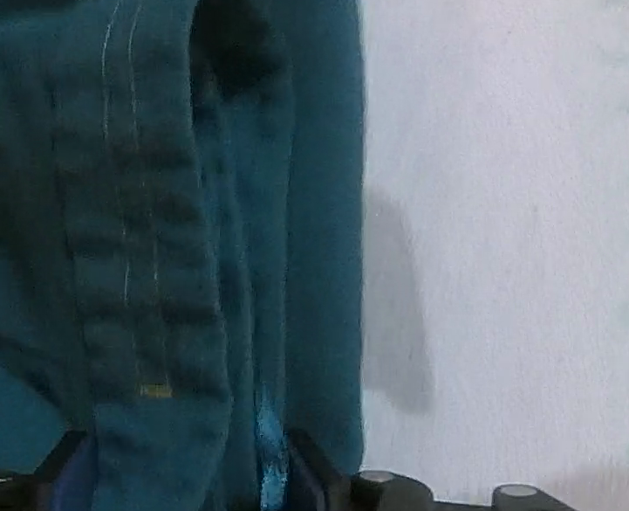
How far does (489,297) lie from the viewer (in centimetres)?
16.7

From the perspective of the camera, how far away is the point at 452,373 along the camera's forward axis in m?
0.164

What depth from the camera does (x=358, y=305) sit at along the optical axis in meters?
0.148

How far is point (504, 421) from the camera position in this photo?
15.9 centimetres

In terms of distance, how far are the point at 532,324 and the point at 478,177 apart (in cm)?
4.2

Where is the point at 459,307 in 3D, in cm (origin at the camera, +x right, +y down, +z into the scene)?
(3.8, 1.3, 16.8)

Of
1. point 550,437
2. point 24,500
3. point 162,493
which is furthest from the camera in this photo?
point 550,437

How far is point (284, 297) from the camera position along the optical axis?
14.7cm

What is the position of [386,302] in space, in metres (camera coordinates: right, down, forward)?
(0.019, 0.012, 0.172)

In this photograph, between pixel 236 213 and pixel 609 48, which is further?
pixel 609 48

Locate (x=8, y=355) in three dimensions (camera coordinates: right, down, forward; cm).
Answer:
(-7.9, 2.5, 15.6)

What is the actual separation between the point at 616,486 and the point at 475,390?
0.150 feet

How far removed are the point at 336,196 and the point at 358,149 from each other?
13 mm

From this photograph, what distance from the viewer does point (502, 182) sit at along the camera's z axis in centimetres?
17.4

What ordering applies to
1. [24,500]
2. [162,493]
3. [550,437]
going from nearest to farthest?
[24,500] < [162,493] < [550,437]

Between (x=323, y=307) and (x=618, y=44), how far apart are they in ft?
0.409

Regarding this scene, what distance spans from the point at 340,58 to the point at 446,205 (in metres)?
0.048

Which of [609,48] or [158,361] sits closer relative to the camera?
[158,361]

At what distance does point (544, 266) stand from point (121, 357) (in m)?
0.109

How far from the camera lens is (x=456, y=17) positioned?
0.190 metres

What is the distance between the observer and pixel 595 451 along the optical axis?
0.497ft

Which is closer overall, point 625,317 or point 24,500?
point 24,500

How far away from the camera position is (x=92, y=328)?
130 millimetres
